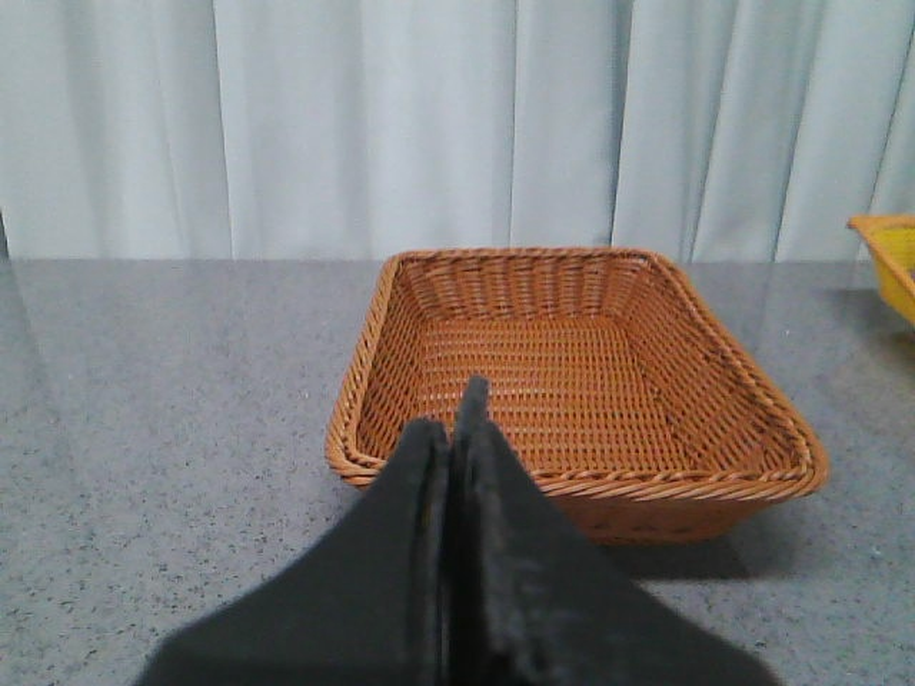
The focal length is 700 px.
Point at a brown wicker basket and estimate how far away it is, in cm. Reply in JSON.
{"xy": [572, 379], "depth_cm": 51.2}
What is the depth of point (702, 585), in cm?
34.6
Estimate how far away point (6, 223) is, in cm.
78.2
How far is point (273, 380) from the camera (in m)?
0.537
